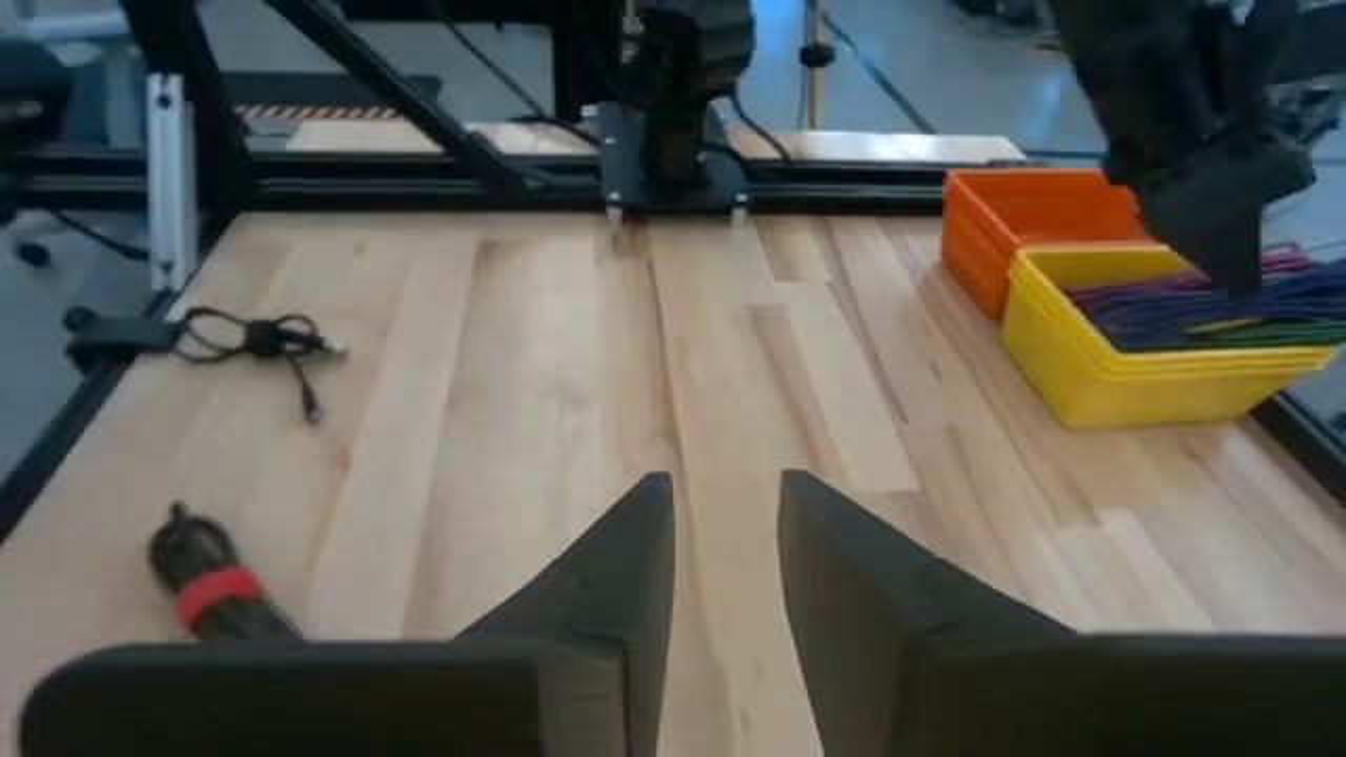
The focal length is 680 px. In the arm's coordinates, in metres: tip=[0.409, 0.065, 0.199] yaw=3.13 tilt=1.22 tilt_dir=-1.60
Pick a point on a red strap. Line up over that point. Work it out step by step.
Red strap: at (226, 585)
Where the gripper would land: below the image
Error right in the image ≈ -0.190 m
Error up in the image ≈ 0.092 m
Image right, in the arm's axes = (cos(yaw), sin(yaw)) = (cos(3.13), sin(3.13)) = (-1.000, 0.012)
Image up, in the arm's axes = (-sin(yaw), cos(yaw)) = (-0.012, -1.000)
Move = error right × image right + error up × image up = -0.190 × (-1.000, 0.012) + 0.092 × (-0.012, -1.000) = (0.189, -0.094) m
New position = tip + move = (0.409, 0.065) + (0.189, -0.094) = (0.598, -0.029) m
Length of the move = √(0.189² + (-0.094)²) = 0.211 m
Lined up before moving (within 0.02 m)? 0.211 ≥ 0.02, so no
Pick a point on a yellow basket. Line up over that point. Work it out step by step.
Yellow basket: at (1105, 387)
Where the gripper would land: below the image
Error right in the image ≈ 0.250 m
Error up in the image ≈ 0.224 m
Image right, in the arm's axes = (cos(yaw), sin(yaw)) = (cos(3.13), sin(3.13)) = (-1.000, 0.012)
Image up, in the arm's axes = (-sin(yaw), cos(yaw)) = (-0.012, -1.000)
Move = error right × image right + error up × image up = 0.250 × (-1.000, 0.012) + 0.224 × (-0.012, -1.000) = (-0.253, -0.221) m
New position = tip + move = (0.409, 0.065) + (-0.253, -0.221) = (0.156, -0.156) m
Length of the move = √((-0.253)² + (-0.221)²) = 0.336 m
Lined up before moving (within 0.02 m)? 0.336 ≥ 0.02, so no
